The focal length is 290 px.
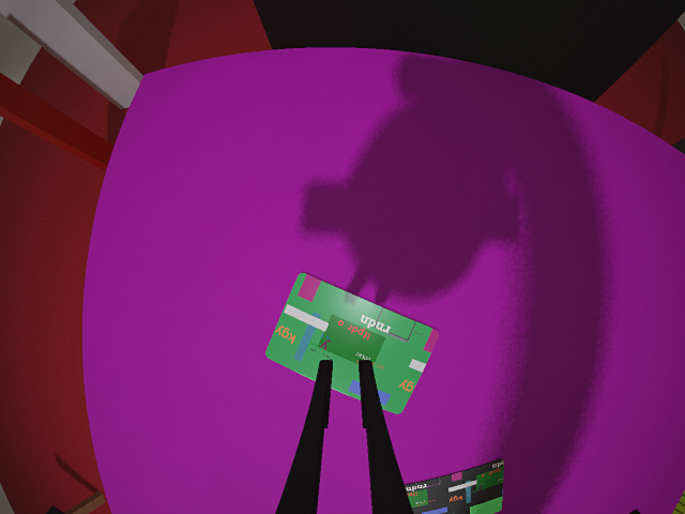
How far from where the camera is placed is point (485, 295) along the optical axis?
0.501 ft

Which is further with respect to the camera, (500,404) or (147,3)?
(147,3)

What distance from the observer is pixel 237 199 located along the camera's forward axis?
17.1cm

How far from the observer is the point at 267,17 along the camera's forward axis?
40.8cm

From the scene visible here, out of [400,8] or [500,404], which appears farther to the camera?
[400,8]

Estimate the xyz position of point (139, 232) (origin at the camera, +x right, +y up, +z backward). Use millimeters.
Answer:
(-147, 17, -175)

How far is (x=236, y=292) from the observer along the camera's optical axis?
0.537 feet

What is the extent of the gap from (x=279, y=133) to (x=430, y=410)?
0.20m

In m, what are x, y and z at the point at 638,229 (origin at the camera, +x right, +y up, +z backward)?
(0.239, 0.022, -0.146)

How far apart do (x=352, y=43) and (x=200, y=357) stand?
59.5 cm

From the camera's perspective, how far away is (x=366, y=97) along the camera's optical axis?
173mm

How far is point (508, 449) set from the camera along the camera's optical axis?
138 mm

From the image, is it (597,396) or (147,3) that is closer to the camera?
(597,396)

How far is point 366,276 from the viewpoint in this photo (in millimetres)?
159

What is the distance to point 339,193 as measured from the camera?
0.545ft

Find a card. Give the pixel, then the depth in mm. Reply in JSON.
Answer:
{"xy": [349, 338], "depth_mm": 155}

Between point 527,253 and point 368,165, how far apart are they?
0.11 metres

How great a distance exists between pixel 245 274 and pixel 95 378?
0.572ft
